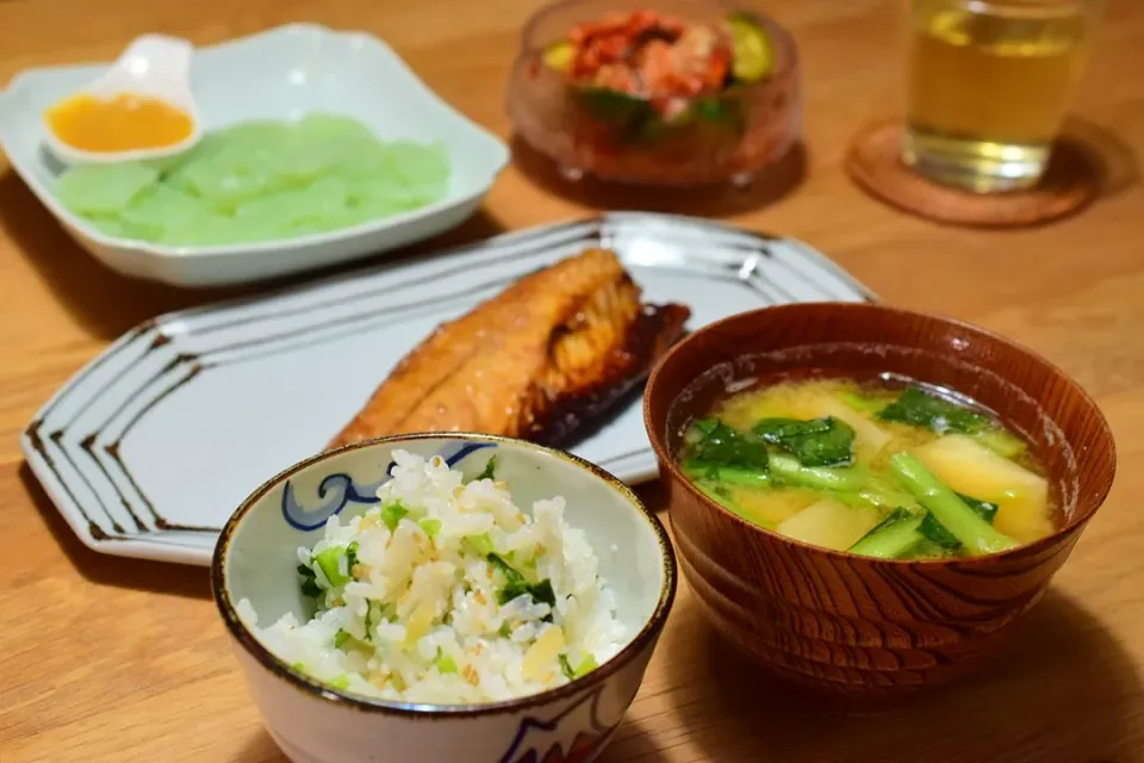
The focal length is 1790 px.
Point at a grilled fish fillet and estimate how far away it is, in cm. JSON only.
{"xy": [527, 357], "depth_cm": 52.3}
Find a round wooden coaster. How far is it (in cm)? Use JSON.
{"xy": [968, 206], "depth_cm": 67.3}
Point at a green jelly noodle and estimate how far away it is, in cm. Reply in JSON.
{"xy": [260, 185], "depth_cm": 61.7}
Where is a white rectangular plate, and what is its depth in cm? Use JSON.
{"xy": [331, 357], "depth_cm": 55.5}
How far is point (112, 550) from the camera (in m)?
0.467
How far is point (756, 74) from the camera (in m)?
0.667
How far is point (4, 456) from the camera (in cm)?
51.2
